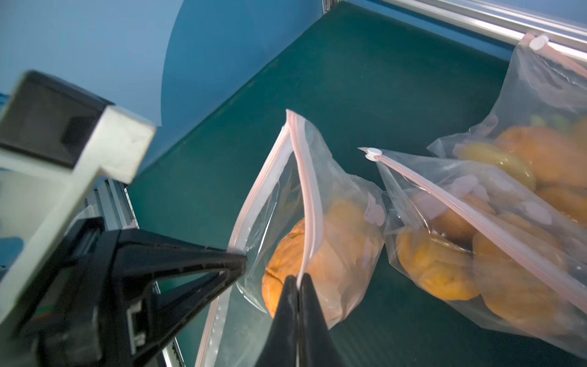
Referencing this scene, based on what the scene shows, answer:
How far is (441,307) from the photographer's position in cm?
25.7

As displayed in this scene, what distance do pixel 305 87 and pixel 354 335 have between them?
0.43 metres

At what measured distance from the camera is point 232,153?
43.6cm

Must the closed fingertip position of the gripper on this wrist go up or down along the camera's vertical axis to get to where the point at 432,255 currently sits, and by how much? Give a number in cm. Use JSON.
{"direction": "down", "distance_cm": 3.5}

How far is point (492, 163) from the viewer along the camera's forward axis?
0.811 feet

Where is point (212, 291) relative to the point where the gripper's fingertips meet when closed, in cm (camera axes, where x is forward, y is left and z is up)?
(4.5, 5.6, -2.4)

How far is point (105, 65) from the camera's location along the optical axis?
1.218 feet

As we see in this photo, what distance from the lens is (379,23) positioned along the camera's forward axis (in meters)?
0.48

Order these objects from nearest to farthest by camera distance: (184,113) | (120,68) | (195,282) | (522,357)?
(195,282), (522,357), (120,68), (184,113)

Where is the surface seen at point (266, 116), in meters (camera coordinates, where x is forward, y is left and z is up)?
(0.456, 0.059, 0.121)

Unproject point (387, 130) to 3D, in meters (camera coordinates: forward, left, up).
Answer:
(0.370, -0.170, 0.074)

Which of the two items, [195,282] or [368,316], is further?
[368,316]

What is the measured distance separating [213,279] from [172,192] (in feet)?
1.15

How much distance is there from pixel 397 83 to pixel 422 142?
130 mm

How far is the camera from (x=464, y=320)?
247mm

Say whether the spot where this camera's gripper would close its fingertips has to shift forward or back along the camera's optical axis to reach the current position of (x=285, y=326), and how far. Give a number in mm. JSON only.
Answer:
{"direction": "back", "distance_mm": 30}

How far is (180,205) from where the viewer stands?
1.365ft

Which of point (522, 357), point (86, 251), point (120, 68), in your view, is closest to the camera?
point (86, 251)

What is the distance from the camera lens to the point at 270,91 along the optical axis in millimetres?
484

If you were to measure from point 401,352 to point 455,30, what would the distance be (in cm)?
51.1

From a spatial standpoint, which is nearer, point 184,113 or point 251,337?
point 251,337

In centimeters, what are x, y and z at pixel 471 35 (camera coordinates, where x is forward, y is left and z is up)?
(37.5, -32.7, 23.8)

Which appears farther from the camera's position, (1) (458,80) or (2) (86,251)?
(1) (458,80)

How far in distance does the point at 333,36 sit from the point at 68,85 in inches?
21.40

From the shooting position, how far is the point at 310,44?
51.5 cm

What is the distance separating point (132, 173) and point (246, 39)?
0.51 m

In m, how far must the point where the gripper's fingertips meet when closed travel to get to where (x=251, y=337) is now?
0.28
